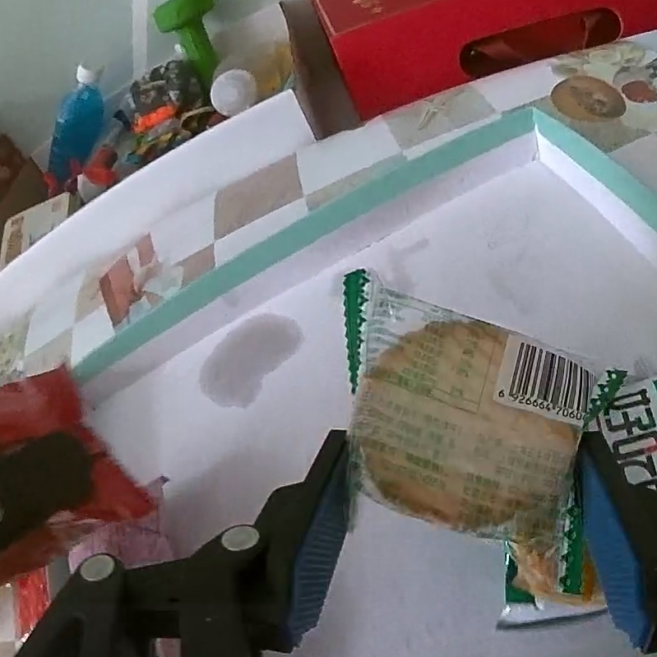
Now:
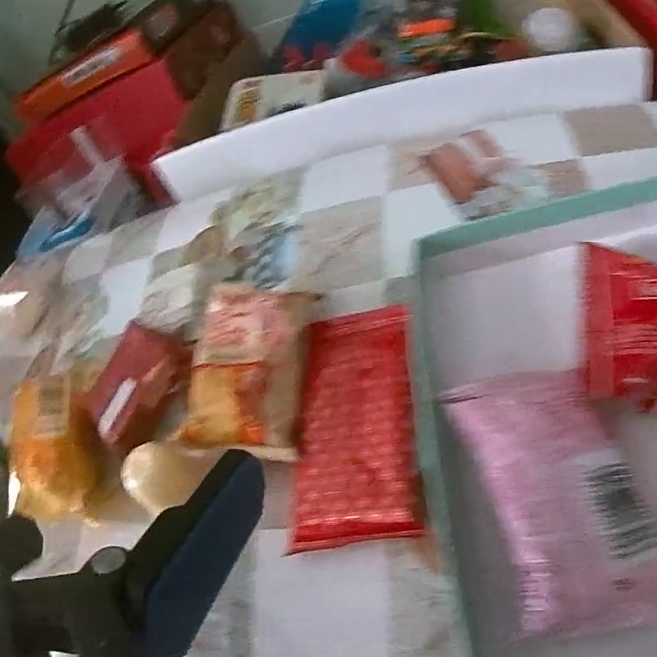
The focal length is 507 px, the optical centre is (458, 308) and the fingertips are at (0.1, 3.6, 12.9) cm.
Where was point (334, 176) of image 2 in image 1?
[47, 313]
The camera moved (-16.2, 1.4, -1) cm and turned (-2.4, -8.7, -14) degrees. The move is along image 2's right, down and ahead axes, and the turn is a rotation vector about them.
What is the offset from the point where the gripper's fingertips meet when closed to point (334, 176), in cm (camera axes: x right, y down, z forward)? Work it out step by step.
Same point in image 1: (47, 313)
Lens distortion: too large to triangulate
Estimated depth ≈ 33.1 cm
Right of the camera ≈ -8.5 cm
Down from the camera ≈ -9.1 cm
From the fingertips = (right, down, depth) - fingertips = (-8.5, -9.1, 33.1) - (0.1, 3.6, 12.9) = (-8.6, -12.7, 20.2) cm
Is that point where the fingertips would close? no
